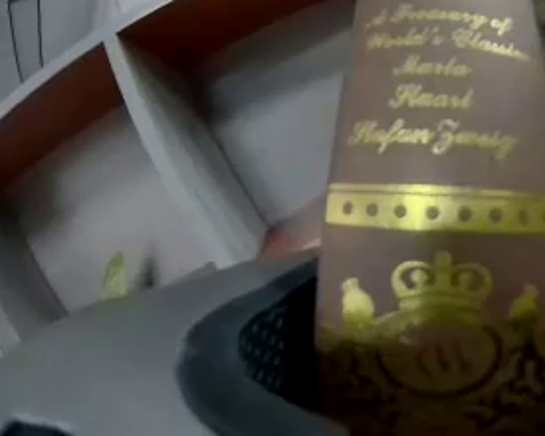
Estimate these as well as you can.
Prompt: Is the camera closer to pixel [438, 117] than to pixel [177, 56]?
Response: Yep

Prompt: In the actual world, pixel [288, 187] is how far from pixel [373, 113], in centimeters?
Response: Roughly 29.6 cm

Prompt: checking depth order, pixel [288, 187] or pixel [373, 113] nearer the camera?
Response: Pixel [373, 113]

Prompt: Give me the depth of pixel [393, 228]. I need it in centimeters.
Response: Roughly 5.6 cm

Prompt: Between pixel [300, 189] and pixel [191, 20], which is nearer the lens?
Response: Pixel [191, 20]

